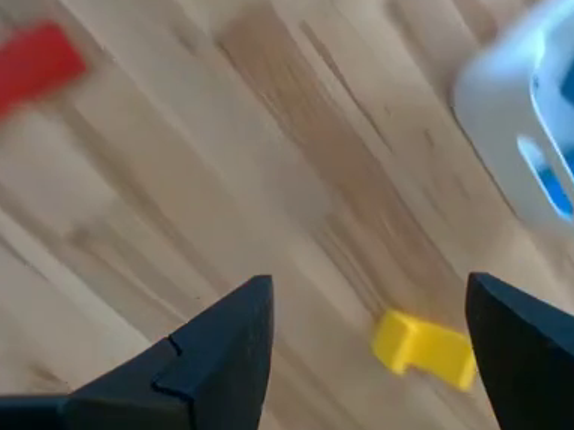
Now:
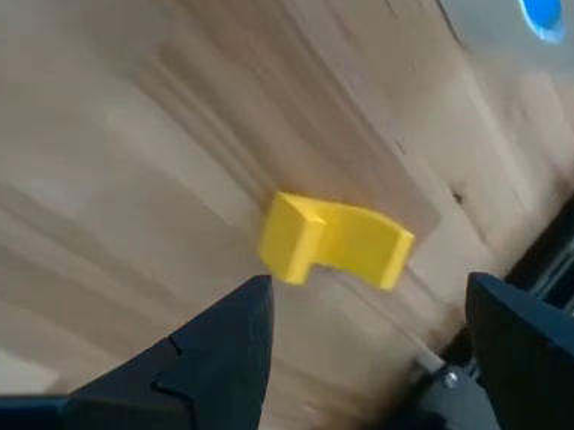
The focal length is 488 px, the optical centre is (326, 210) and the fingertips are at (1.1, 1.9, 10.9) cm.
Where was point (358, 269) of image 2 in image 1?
[442, 371]
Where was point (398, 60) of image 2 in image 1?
[474, 228]
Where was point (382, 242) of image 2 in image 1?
[459, 352]
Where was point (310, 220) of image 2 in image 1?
[408, 327]
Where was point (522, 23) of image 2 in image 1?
[551, 209]
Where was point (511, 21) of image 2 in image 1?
[545, 207]
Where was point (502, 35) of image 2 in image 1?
[542, 215]
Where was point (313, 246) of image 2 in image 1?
[410, 348]
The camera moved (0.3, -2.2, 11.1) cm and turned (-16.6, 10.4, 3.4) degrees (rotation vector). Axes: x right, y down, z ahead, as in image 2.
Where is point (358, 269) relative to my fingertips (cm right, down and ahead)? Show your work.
Same point in image 1: (442, 371)
Lens distortion: small
With the camera's turn undone = (442, 371) rotated by (16.6, -10.4, -3.4) degrees = (352, 218)
Parallax in y = 218 - 269 = -51 px
Pixels from centre = 218 - 210 = 8 px
Depth = (focal length * move down - pixels from centre * move ahead) / parallax = (488 * (-2.2) - 8 * 11.1) / (-51) = (-1073.6 - 88.8) / (-51) = -1162.4 / (-51) = 22.8 cm
Right of the camera = (x - centre x) * depth / focal length = (358 - 326) * 22.8 / 488 = 1.5 cm
Down from the camera = (y - centre y) * depth / focal length = (269 - 210) * 22.8 / 488 = 2.8 cm
From the fingertips = (right, down, depth) - fingertips = (1.5, 2.8, 22.8) - (1.1, 1.9, 10.9) = (0.4, 0.9, 11.9) cm
Between the fingers? no
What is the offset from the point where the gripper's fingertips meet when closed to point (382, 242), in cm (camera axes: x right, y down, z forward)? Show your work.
Same point in image 1: (459, 352)
Lens distortion: small
With the camera's turn undone = (459, 352) rotated by (16.6, -10.4, -3.4) degrees = (367, 199)
Parallax in y = 199 - 242 = -43 px
Pixels from centre = 199 - 210 = -11 px
Depth = (focal length * move down - pixels from centre * move ahead) / parallax = (488 * (-2.2) - (-11) * 11.1) / (-43) = (-1073.6 - (-122.1)) / (-43) = -951.5 / (-43) = 22.1 cm
Right of the camera = (x - centre x) * depth / focal length = (382 - 326) * 22.1 / 488 = 2.5 cm
Down from the camera = (y - centre y) * depth / focal length = (242 - 210) * 22.1 / 488 = 1.4 cm
From the fingertips = (right, down, depth) - fingertips = (2.5, 1.4, 22.1) - (1.1, 1.9, 10.9) = (1.4, -0.5, 11.2) cm
Between the fingers? no
